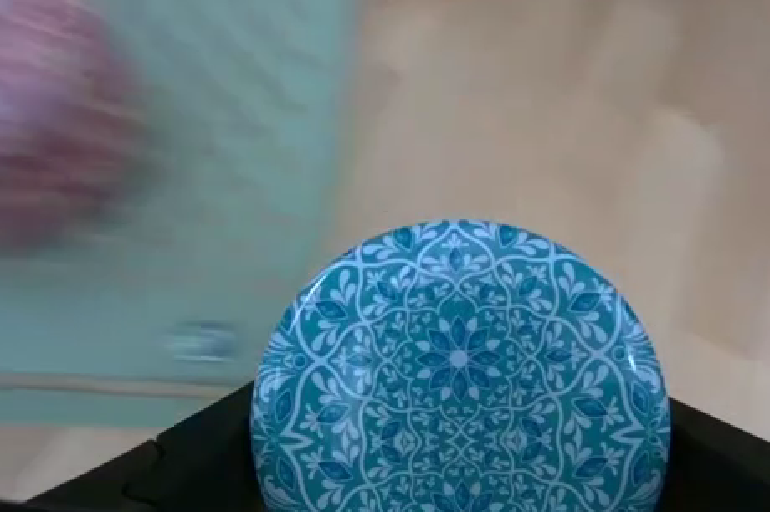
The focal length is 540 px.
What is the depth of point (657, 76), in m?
0.344
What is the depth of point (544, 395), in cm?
8.0
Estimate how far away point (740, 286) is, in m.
0.298
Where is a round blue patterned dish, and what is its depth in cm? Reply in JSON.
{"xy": [461, 422], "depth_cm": 8.0}
